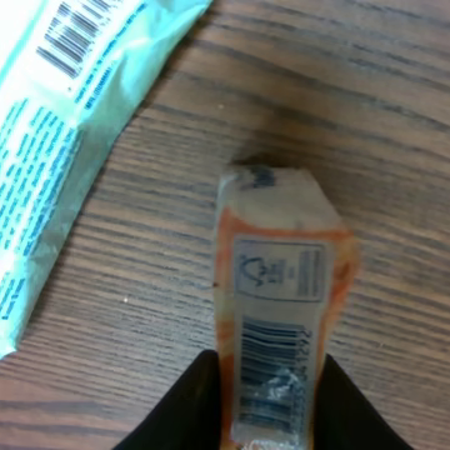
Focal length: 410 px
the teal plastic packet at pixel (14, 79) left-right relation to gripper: left
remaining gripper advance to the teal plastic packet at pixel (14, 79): 0.03 meters
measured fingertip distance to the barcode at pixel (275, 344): 0.02 meters
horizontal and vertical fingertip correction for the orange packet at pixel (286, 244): right: 0.00 meters / up: 0.04 meters
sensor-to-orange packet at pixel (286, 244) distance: 0.07 meters
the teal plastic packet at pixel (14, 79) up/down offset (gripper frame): up: 0.06 meters
